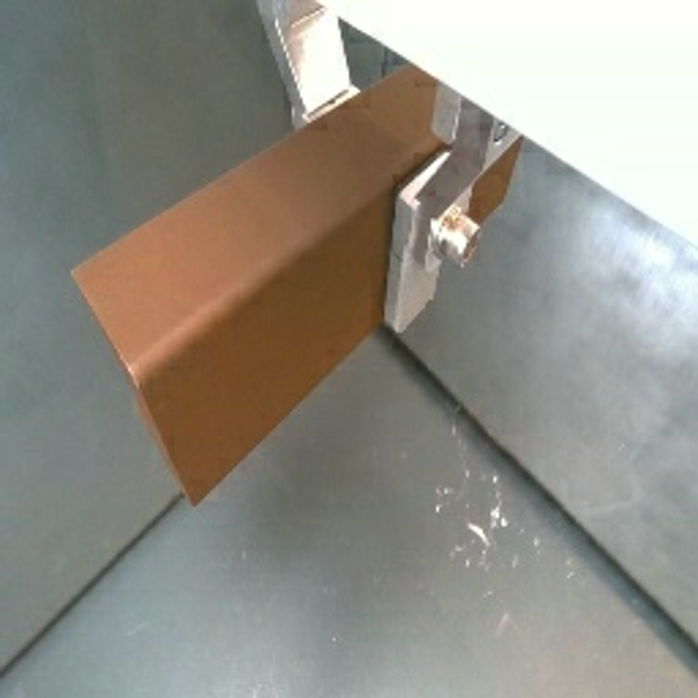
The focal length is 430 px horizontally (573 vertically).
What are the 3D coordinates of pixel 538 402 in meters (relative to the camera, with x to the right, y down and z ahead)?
(0.118, 0.023, 0.255)

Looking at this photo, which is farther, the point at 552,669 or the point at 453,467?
the point at 453,467

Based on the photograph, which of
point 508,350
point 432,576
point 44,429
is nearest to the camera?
point 44,429

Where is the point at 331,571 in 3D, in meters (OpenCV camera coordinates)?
(-0.005, 0.091, 0.236)

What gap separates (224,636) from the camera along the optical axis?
218 mm

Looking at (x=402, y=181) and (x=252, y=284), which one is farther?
(x=402, y=181)

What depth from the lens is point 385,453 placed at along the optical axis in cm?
26.8

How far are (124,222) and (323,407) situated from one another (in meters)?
0.140

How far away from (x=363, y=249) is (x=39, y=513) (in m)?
0.189

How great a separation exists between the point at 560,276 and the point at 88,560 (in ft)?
0.935

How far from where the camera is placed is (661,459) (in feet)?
0.748

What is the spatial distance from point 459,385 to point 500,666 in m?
0.120

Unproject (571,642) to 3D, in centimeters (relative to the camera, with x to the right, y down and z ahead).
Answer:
(12.4, 11.7, 22.7)

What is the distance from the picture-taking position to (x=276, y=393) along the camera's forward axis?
0.127 metres

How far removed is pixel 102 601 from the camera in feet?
0.726

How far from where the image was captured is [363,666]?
21.6 centimetres

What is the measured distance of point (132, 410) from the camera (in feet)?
0.735

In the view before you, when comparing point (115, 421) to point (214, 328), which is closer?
point (214, 328)

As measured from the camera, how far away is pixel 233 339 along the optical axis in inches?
4.03

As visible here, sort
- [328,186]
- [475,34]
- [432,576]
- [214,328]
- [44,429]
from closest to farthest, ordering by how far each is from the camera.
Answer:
[475,34], [214,328], [328,186], [44,429], [432,576]

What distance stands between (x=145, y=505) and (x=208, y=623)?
5.8 centimetres

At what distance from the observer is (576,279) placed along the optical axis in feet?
0.809

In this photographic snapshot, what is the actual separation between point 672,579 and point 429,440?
0.452 feet
